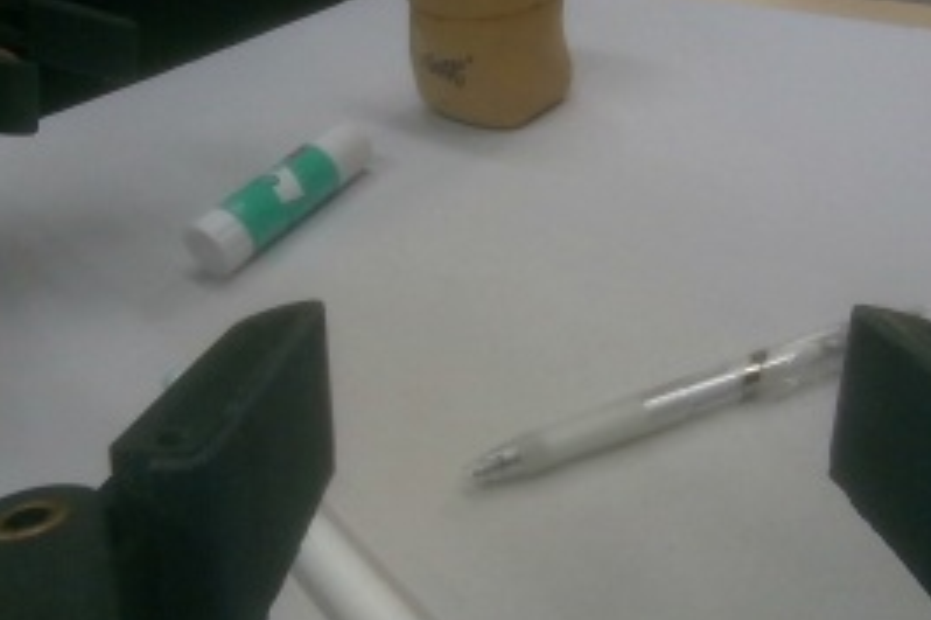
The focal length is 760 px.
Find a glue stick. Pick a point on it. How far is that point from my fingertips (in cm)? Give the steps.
Where the fingertips would meet: at (573, 342), depth ≈ 11.2 cm
Glue stick: at (285, 194), depth ≈ 33.0 cm
Forward = object depth - fingertip depth = 33.0 - 11.2 = 21.8 cm
Right of the fingertips ≈ -10.8 cm
Down from the fingertips ≈ -5.1 cm
Total distance = sqrt(forward^2 + right^2 + down^2) = sqrt(21.8^2 + (-10.8)^2 + (-5.1)^2) = 24.9 cm
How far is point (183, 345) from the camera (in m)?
0.284
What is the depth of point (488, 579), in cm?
19.2
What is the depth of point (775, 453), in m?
0.211
